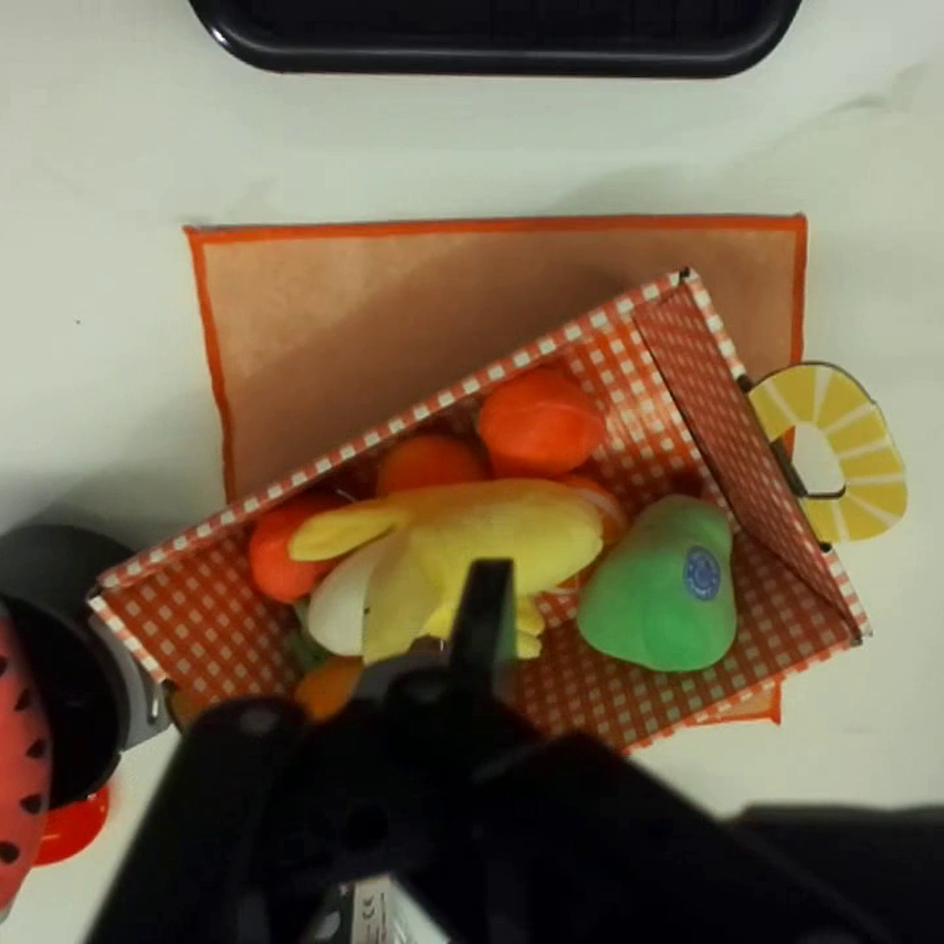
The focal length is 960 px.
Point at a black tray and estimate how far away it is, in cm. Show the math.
Position in the image: (500, 58)
Opposite edges: (215, 39), (780, 39)
Apparent size = 780 − 215 = 565 px
Actual size ≈ 22.3 cm
Depth = focal length × actual size ÷ apparent size = 960 × 22.3 ÷ 565 = 37.9 cm
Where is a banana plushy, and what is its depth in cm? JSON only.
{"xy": [523, 517], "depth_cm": 38.4}
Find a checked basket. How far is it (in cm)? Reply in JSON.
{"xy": [738, 446], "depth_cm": 40.3}
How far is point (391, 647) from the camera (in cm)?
34.3
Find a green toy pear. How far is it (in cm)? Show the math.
Position in the image: (661, 590)
Opposite edges: (640, 666), (697, 499)
Apparent size = √((697 − 640)² + (666 − 499)²) = 176 px
Actual size ≈ 7.7 cm
Depth = focal length × actual size ÷ apparent size = 960 × 7.7 ÷ 176 = 42.0 cm
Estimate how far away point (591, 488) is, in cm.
42.8
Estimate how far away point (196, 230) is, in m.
0.420
